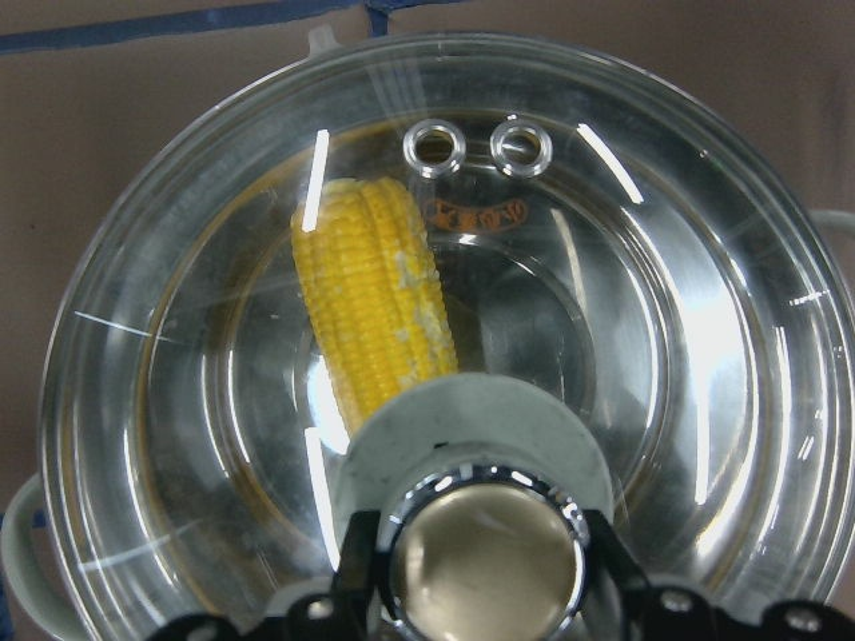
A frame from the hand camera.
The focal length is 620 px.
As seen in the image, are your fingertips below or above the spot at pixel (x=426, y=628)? above
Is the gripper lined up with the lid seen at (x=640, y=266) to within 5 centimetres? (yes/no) no
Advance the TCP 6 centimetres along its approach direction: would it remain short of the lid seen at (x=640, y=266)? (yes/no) yes
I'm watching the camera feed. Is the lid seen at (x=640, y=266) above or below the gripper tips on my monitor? above
